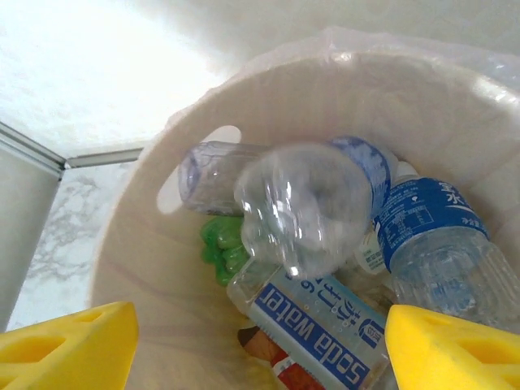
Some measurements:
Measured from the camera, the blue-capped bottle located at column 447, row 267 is 17.7 cm away.
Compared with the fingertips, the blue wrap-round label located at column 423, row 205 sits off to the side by 10.3 cm right.
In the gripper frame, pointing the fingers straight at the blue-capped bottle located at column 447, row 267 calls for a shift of 10.3 cm right and 3.8 cm down.
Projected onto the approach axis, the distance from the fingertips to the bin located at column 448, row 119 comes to 12.9 cm.
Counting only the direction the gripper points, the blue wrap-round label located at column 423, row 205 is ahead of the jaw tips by 11.5 cm.
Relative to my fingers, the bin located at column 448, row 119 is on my right.
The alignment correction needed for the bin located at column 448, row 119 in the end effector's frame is 11.4 cm right and 3.4 cm up.
